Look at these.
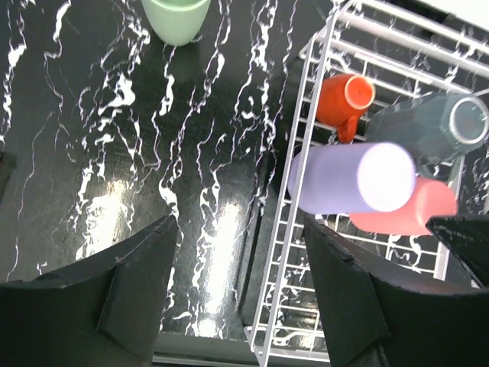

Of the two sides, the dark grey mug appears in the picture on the right.
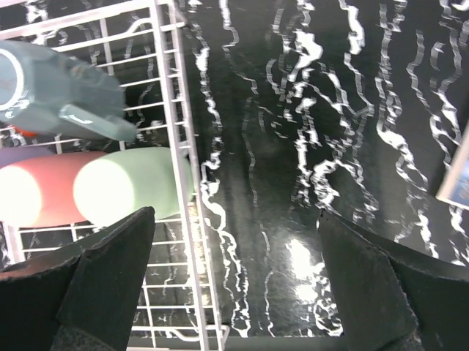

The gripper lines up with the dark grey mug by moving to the left.
